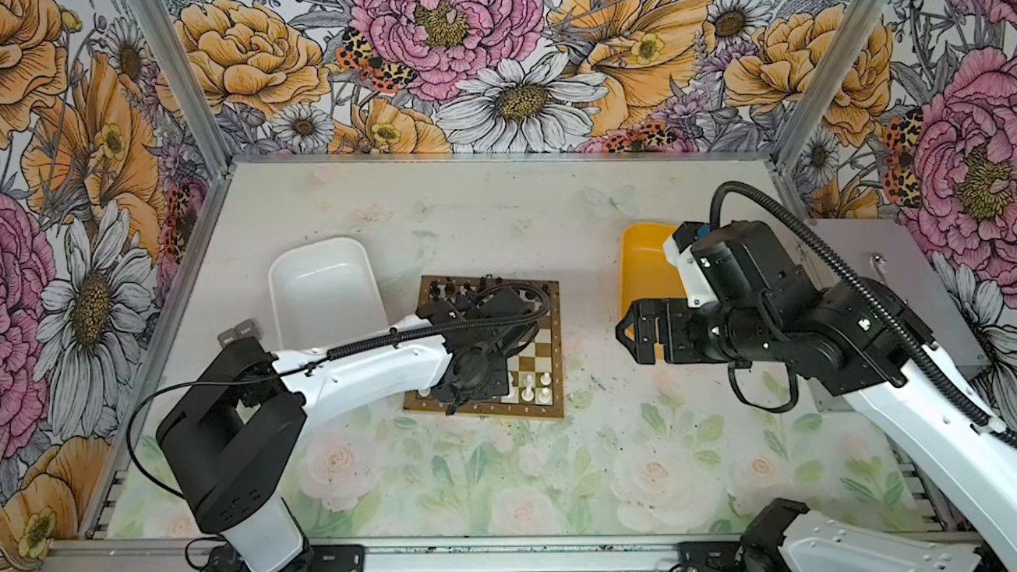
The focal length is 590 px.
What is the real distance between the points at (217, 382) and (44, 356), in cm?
46.8
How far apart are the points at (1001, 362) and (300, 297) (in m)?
1.023
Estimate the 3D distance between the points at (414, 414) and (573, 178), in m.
0.576
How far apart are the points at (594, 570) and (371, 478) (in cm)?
32.1
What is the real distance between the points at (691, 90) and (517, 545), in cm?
86.6
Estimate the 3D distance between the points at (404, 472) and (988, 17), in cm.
100.8
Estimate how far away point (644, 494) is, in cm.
82.1
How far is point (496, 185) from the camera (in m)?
1.214
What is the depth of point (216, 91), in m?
1.163
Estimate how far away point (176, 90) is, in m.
1.103
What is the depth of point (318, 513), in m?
0.801
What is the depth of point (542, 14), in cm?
104.3
